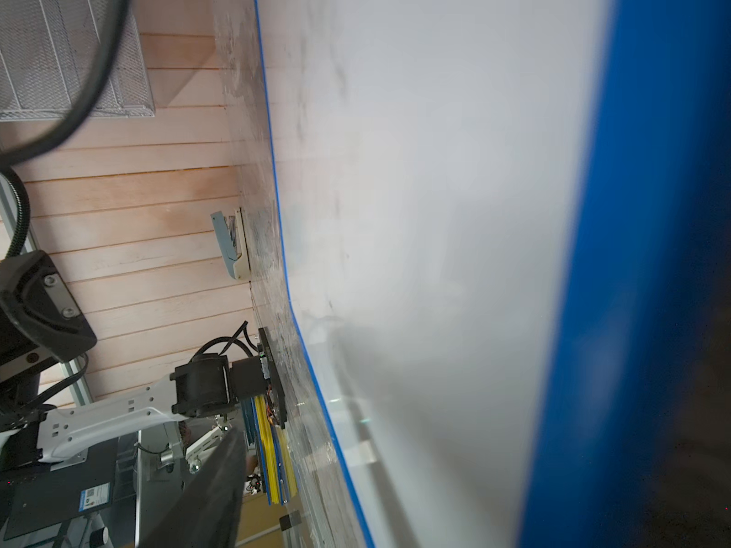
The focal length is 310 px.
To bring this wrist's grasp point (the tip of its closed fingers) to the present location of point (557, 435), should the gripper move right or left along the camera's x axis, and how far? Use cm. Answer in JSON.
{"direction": "right", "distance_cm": 4.4}

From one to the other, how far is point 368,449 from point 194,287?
2.390ft

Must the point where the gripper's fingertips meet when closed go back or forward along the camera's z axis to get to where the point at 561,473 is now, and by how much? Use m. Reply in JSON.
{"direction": "back", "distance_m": 0.037}

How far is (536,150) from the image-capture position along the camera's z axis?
4.5cm

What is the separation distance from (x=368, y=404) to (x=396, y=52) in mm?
114

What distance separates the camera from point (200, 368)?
0.443 m

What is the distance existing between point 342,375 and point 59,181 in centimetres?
73.6

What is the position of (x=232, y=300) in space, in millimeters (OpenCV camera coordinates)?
(-360, 65, 782)

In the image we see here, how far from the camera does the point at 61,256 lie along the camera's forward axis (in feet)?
1.876

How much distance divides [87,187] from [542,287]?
798mm

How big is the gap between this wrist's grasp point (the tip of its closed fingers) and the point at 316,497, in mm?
304

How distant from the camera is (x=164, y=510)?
0.864 metres

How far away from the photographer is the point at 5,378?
0.523ft

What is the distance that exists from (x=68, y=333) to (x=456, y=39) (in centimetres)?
22.5

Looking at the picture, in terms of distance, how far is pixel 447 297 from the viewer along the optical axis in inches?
2.69

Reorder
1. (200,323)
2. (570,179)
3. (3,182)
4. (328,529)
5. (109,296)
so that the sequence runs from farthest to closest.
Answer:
(200,323) > (109,296) > (3,182) > (328,529) > (570,179)

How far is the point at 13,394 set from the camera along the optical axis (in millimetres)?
169

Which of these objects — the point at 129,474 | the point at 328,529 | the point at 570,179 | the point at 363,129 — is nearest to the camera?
the point at 570,179

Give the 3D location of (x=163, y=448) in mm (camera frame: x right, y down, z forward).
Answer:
(-654, 525, 919)

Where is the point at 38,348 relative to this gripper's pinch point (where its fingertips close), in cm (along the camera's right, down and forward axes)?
(-19.2, -0.6, 7.1)

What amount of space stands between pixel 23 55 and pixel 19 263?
0.537m

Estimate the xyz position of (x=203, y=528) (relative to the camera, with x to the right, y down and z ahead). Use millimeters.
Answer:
(-34, 50, 61)

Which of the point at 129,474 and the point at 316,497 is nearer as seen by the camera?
the point at 316,497

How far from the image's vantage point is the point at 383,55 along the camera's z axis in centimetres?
6.8

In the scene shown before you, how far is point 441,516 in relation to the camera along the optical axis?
7.2cm

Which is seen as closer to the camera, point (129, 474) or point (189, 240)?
point (189, 240)

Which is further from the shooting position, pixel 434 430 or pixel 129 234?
pixel 129 234
